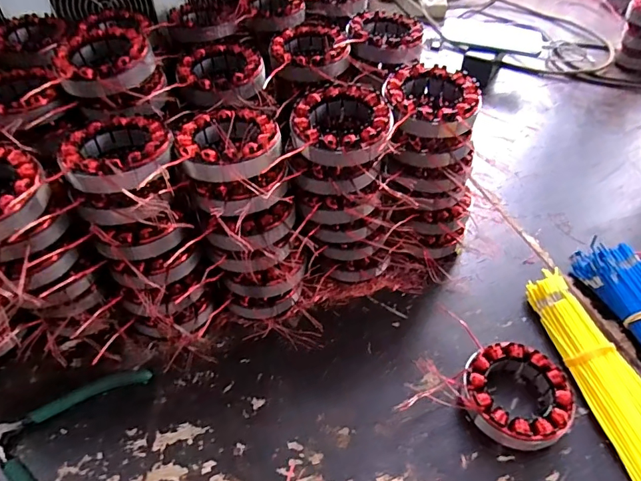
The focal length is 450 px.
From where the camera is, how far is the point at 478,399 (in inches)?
14.60

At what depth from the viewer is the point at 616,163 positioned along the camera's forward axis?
649 mm

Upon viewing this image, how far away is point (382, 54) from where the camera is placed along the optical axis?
486 millimetres

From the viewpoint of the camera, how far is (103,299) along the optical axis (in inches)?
17.10

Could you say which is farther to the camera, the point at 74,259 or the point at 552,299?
the point at 552,299

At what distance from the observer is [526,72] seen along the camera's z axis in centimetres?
84.5

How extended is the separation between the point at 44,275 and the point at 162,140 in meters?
0.14

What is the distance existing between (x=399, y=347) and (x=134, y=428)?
0.25 metres

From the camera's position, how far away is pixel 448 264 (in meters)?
0.51

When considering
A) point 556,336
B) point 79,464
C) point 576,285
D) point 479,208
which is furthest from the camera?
point 479,208

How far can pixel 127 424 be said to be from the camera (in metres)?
0.39

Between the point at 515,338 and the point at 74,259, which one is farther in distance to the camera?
the point at 515,338

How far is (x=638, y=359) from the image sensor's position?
1.401ft

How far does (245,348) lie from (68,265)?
0.571 feet

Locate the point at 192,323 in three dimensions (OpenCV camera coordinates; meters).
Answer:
(-0.123, 0.080, 0.429)

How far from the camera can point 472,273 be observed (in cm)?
50.2

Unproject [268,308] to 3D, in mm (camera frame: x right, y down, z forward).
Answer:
(-52, 67, 445)

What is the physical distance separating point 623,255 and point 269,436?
40.8 cm

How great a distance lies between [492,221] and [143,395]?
0.43 metres

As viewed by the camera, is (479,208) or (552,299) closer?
(552,299)

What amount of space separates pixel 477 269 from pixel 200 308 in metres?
0.30

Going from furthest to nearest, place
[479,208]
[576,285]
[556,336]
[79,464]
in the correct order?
[479,208] > [576,285] > [556,336] > [79,464]

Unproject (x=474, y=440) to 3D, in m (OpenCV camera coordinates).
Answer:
(0.130, 0.168, 0.377)
